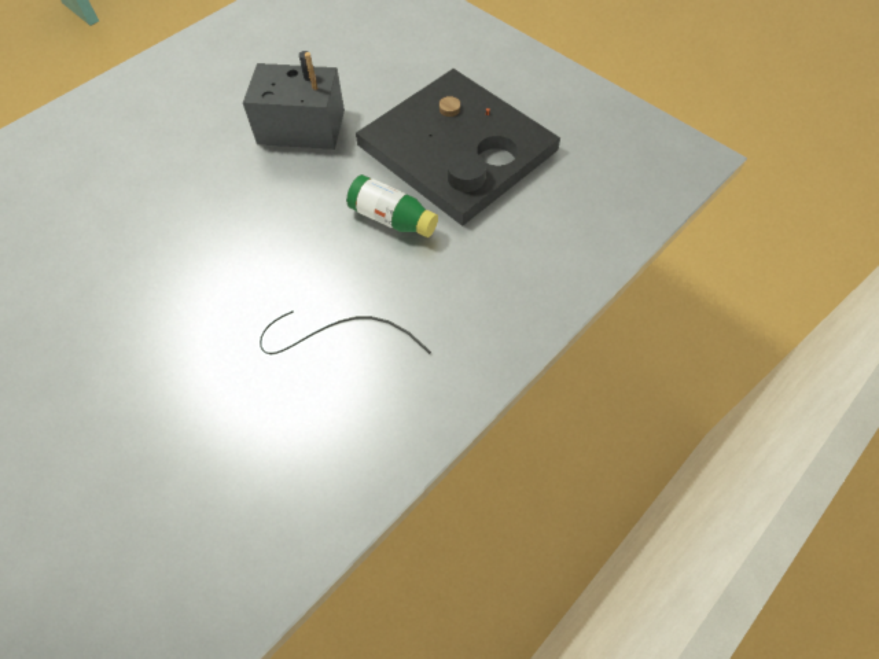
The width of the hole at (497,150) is 5.4 cm.
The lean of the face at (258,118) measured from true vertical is 0°.
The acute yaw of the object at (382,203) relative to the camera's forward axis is 59°.
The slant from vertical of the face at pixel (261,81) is 90°.
